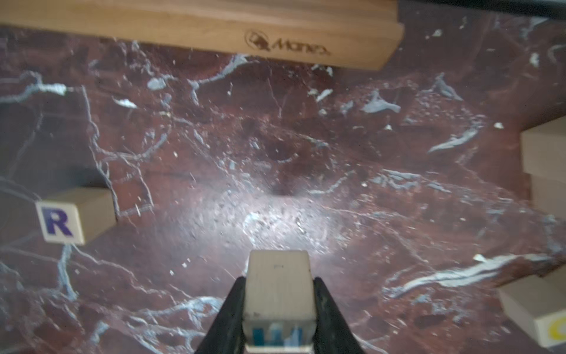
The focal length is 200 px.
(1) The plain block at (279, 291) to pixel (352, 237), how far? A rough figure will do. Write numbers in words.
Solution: ten centimetres
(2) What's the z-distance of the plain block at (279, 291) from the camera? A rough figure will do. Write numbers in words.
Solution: eight centimetres
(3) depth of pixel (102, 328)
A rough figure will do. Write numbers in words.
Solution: twenty centimetres
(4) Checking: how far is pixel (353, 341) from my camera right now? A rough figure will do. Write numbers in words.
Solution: six centimetres
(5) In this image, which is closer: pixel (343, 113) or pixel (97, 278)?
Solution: pixel (343, 113)
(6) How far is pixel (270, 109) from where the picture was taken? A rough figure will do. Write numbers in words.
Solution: fourteen centimetres
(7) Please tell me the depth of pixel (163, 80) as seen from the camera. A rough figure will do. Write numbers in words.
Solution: fourteen centimetres
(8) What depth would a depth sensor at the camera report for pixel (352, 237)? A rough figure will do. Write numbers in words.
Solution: seventeen centimetres
